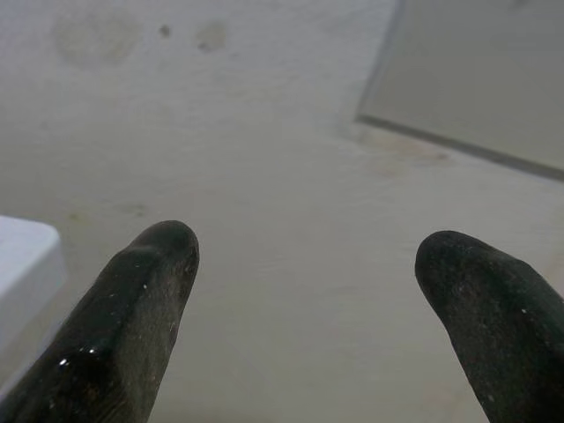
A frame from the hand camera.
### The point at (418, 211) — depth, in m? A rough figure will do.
around 0.37 m

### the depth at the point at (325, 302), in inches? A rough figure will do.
around 17 in

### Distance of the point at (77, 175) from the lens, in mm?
around 374 mm

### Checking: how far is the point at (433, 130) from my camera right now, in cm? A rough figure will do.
around 33 cm

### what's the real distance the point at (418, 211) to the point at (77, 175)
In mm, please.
around 360 mm

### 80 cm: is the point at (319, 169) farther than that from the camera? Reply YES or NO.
NO

